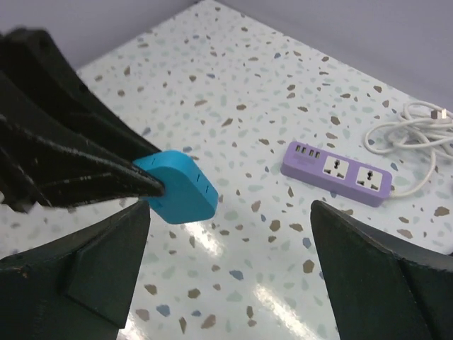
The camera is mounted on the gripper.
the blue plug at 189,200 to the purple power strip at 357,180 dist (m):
0.29
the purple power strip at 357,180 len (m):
0.16
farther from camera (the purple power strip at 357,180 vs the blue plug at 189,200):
purple power strip
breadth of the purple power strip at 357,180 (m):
0.06
